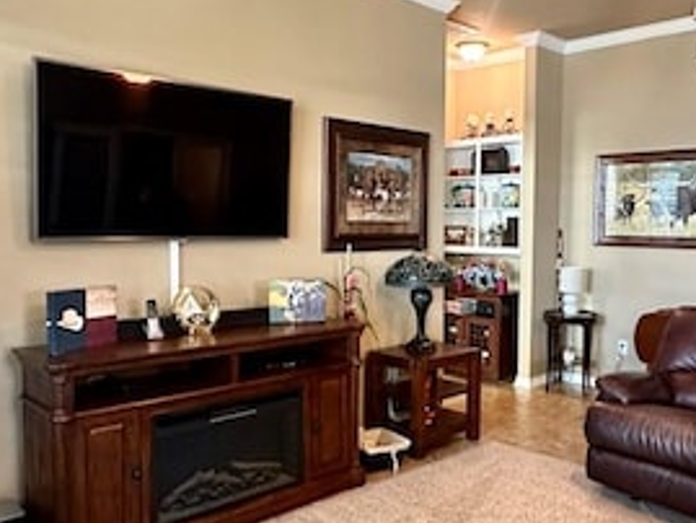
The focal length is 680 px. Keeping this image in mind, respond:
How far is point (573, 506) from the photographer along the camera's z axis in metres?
3.32

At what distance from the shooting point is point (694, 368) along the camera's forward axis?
362 cm

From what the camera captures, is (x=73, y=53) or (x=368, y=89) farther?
(x=368, y=89)

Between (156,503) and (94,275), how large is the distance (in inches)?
41.6

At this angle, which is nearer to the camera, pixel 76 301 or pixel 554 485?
pixel 76 301

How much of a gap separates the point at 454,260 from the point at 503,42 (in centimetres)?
207

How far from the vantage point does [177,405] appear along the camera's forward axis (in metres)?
2.91

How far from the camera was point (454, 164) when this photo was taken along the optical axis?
21.5 ft

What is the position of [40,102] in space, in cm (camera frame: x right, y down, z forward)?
(-128, -66, 292)

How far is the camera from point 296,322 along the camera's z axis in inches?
142

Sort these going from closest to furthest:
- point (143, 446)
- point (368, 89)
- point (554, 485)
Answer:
1. point (143, 446)
2. point (554, 485)
3. point (368, 89)

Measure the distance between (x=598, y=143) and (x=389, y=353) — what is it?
2945 millimetres

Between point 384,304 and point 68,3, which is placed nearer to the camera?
point 68,3

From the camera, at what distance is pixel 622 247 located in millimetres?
5618

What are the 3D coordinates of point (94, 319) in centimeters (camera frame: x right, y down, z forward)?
(-106, 24, 291)

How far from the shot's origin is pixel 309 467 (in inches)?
135

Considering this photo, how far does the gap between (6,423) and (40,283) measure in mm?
602

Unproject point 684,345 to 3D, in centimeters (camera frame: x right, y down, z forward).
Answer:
(189, 47, 371)

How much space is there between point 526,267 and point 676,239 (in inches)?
46.7

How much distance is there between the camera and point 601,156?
572 cm

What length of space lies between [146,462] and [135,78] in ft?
5.58

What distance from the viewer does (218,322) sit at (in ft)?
11.6

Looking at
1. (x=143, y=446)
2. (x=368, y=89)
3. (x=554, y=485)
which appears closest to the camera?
(x=143, y=446)
